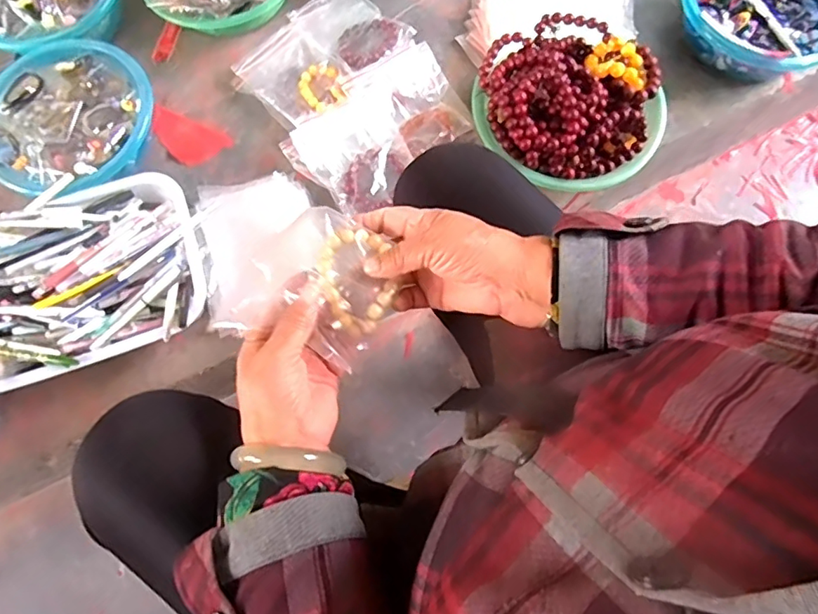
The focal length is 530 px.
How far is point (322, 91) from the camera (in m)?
0.731
